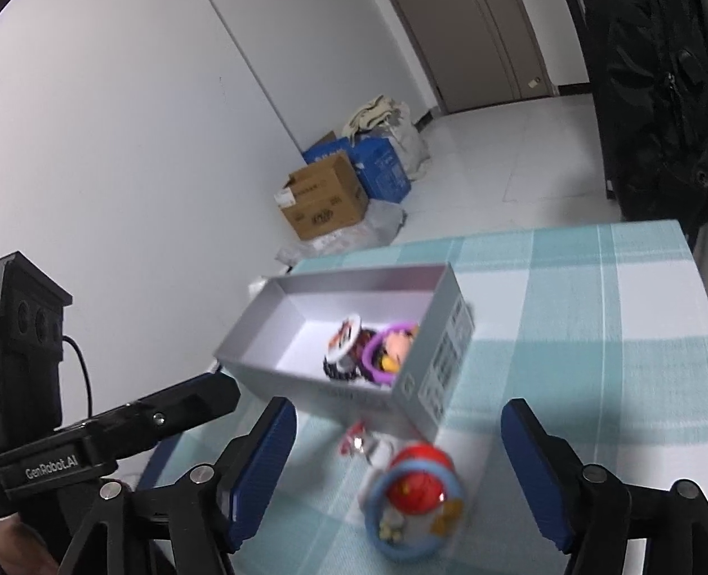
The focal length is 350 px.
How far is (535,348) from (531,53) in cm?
234.3

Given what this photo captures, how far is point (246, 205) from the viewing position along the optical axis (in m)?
1.177

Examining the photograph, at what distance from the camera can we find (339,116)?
5.123 feet

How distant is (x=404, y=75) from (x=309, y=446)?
245.0 centimetres

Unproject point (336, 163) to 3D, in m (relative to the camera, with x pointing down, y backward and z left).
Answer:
(-0.423, -1.131, 0.067)

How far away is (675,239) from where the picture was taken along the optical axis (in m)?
0.186

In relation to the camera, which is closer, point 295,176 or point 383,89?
point 295,176

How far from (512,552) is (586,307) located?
0.539 ft

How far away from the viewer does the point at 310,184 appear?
1136 millimetres

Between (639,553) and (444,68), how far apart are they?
262.0 cm

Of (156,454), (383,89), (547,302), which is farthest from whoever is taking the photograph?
(383,89)

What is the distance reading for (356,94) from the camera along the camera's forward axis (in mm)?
1667

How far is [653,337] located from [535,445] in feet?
0.512

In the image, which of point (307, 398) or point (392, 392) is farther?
point (307, 398)

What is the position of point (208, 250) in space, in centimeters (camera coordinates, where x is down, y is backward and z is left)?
(-12.5, -106.6, 47.8)

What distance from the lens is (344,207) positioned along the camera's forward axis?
1164mm

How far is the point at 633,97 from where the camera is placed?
246 mm

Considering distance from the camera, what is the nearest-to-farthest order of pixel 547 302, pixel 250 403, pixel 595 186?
pixel 547 302 < pixel 250 403 < pixel 595 186

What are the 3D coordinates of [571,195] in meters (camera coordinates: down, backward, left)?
(-0.317, -0.952, -0.703)

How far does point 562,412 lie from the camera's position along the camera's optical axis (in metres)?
0.157

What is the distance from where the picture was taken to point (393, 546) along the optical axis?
14.7cm

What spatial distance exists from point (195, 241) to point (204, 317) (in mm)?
243

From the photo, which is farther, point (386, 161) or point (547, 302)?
point (386, 161)
